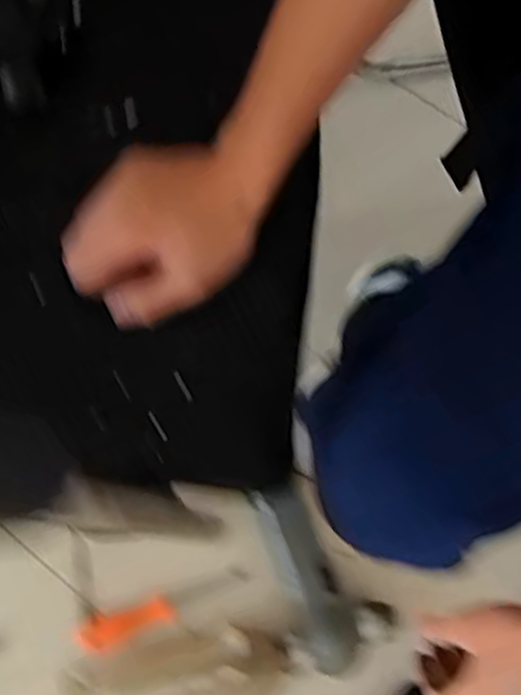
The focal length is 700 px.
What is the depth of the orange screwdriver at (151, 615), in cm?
81.9
